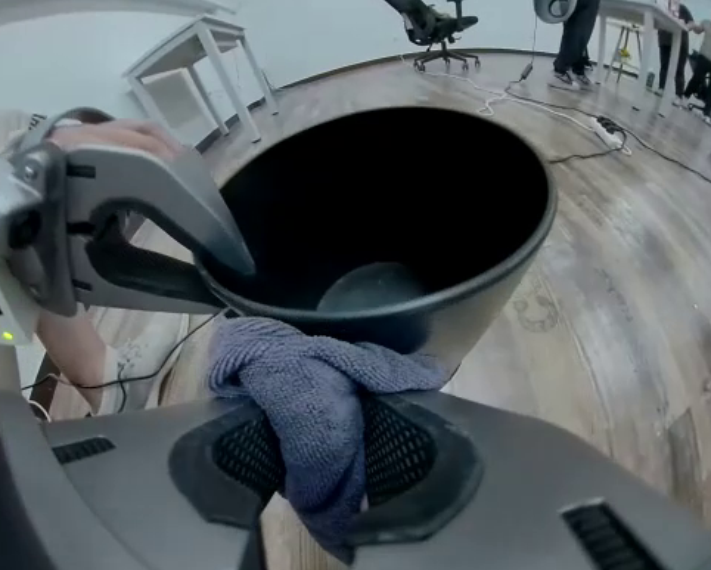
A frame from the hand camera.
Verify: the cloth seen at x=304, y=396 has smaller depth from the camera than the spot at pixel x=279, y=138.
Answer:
Yes.
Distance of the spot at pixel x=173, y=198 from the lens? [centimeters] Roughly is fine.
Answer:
8cm.
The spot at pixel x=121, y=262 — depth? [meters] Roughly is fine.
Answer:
0.09m.
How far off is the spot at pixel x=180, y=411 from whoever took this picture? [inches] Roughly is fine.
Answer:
2in.
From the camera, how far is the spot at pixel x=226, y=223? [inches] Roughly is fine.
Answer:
4in.
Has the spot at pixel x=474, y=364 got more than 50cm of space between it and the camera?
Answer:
No.
